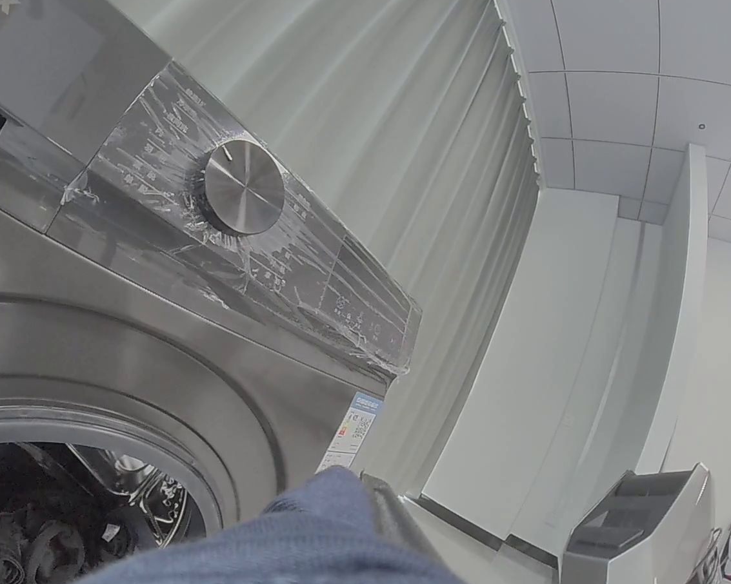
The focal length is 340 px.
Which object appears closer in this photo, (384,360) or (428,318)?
(384,360)

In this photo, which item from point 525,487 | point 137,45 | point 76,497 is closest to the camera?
point 137,45

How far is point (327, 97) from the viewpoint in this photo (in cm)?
86.0

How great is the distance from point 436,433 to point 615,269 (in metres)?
2.03

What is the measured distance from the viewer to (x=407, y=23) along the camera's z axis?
104.0cm

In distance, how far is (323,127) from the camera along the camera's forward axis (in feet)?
2.89

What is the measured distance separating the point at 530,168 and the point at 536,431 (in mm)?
2080

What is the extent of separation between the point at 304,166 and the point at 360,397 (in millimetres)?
703

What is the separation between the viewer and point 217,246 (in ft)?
0.62

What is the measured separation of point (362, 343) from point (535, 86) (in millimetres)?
2527

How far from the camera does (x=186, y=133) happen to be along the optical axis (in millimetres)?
166

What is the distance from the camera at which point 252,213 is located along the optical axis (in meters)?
0.19

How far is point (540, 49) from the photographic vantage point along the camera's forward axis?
169.0 centimetres

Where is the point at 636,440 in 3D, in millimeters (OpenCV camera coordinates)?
(2051, 1094, 1982)

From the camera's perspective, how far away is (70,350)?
0.479ft

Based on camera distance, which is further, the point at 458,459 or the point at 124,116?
the point at 458,459

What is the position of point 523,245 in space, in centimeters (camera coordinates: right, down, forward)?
(138.7, -41.3, 278.8)

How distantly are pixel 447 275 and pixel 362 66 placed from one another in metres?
1.07

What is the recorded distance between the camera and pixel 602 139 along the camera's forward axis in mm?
2090

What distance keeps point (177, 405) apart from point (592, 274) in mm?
3030

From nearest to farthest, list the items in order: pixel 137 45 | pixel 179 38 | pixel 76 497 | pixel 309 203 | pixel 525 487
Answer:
pixel 137 45
pixel 309 203
pixel 76 497
pixel 179 38
pixel 525 487

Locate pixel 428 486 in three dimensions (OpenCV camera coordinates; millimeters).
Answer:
(491, 1471, 2300)

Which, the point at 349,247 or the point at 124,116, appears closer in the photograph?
the point at 124,116
